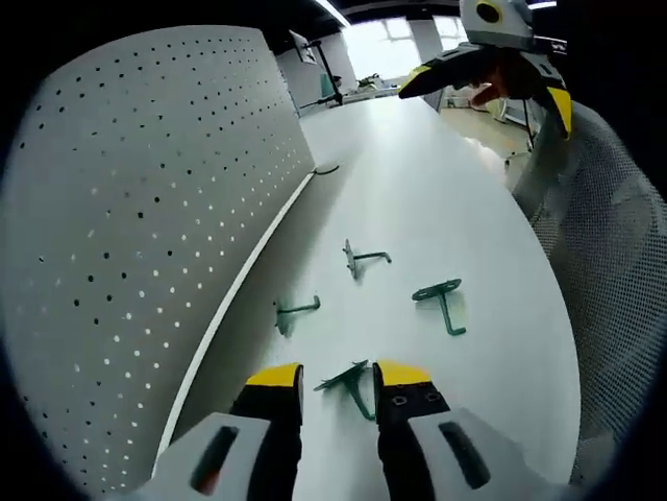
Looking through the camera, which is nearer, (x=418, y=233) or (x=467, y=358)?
(x=467, y=358)

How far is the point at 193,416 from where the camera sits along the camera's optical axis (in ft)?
0.485

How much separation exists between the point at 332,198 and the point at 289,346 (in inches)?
9.72

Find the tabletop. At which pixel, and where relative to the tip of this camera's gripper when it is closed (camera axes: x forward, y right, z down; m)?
[448,198], offset (0.143, 0.158, -0.134)

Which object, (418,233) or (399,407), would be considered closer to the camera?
(399,407)

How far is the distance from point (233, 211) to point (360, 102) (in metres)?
1.732

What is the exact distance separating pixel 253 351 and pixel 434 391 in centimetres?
17.5

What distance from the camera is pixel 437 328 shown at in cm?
15.9

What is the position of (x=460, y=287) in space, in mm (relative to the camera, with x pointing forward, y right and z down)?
(176, 112, 25)

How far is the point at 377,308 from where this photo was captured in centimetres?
19.0

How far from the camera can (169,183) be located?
169 millimetres

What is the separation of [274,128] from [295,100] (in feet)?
17.416

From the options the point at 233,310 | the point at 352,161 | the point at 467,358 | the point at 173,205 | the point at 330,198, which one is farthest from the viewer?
the point at 352,161

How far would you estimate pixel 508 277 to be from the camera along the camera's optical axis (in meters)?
0.163

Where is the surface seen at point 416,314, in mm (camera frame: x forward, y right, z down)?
(174, 68, 46)

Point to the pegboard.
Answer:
(136, 209)

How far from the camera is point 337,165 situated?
45.5 cm

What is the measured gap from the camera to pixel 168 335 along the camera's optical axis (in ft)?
0.544

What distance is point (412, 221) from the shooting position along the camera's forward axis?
0.256 meters
